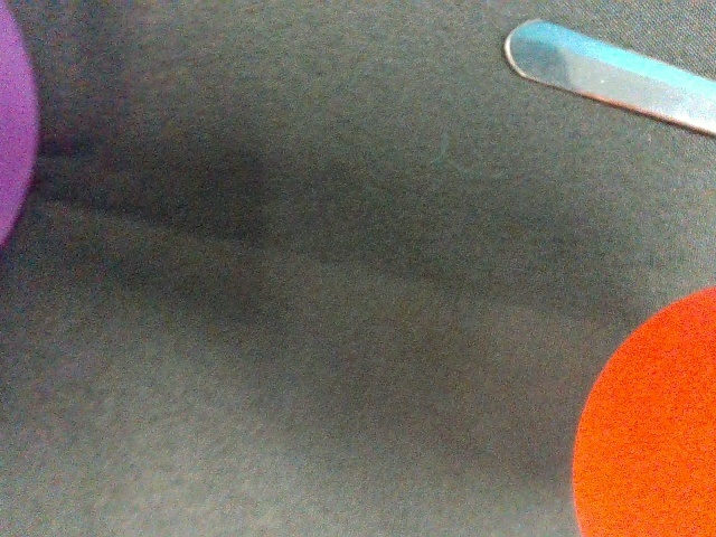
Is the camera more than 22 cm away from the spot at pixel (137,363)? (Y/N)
N
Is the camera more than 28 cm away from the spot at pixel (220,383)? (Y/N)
N
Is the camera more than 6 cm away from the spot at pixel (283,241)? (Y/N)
Y
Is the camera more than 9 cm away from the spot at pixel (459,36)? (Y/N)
Y
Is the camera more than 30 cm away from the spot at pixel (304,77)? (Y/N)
N
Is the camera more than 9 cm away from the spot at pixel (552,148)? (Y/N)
Y
